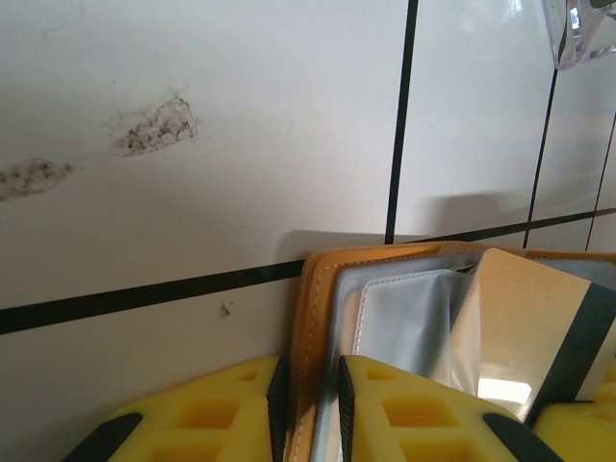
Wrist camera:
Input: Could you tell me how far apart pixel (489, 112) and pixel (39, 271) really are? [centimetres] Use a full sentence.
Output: Taking depth into account, pixel (489, 112) and pixel (39, 271) are 13.7cm apart.
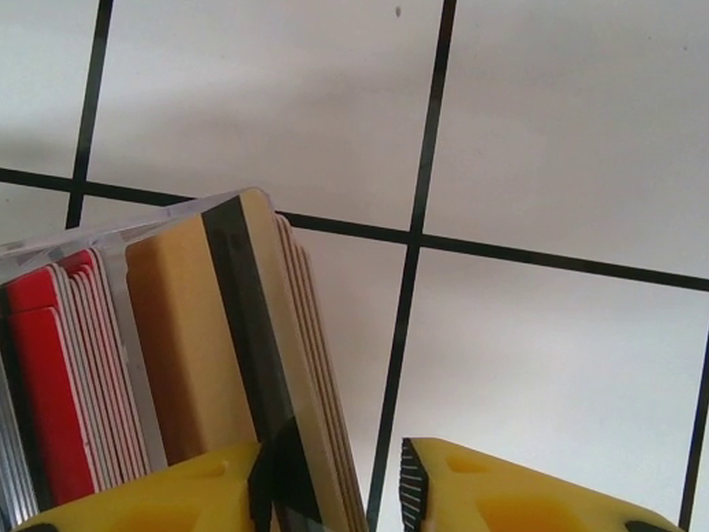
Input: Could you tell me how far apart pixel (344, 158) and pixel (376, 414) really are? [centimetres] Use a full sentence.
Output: Taking depth into account, pixel (344, 158) and pixel (376, 414) are 7.7cm apart.
